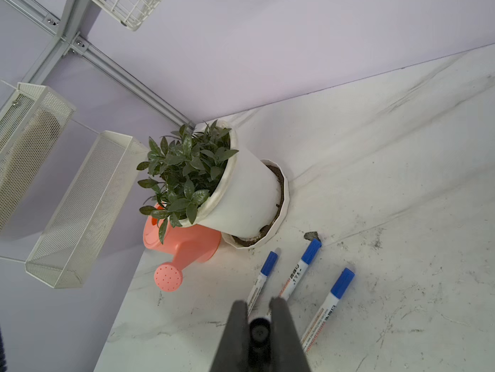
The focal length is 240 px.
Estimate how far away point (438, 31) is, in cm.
31.4
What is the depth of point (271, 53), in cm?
44.0
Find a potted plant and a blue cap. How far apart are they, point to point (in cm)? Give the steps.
Potted plant: at (217, 189), depth ≈ 30.9 cm
Blue cap: at (345, 278), depth ≈ 29.2 cm
Difference across the image ≈ 18.8 cm
Depth difference = 30.9 - 29.2 = 1.7 cm
Total distance = √(difference across the image² + depth difference²) = √(18.8² + 1.7²) = 18.9 cm
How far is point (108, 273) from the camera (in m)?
0.662
